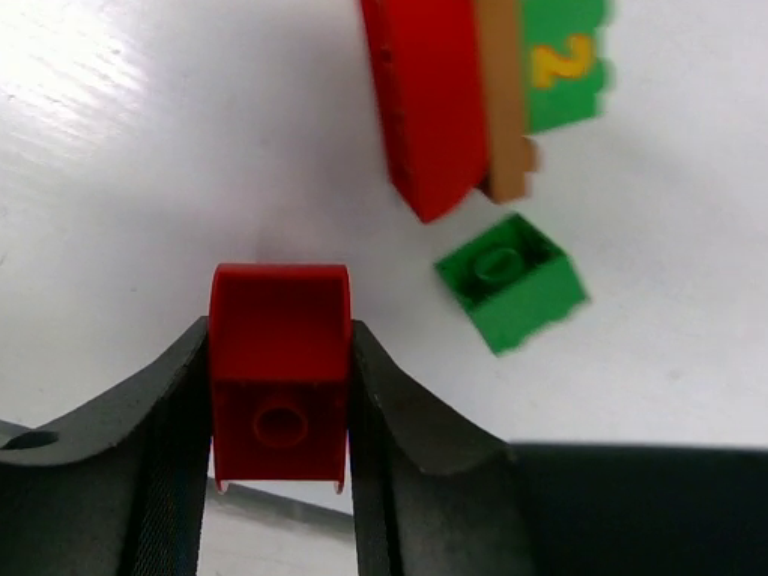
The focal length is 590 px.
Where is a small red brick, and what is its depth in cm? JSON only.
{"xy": [280, 324], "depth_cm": 13.6}
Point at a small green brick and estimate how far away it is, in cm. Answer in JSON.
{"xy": [511, 280], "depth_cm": 16.8}
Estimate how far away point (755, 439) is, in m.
0.250
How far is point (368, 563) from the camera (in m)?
0.090
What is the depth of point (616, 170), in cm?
18.3
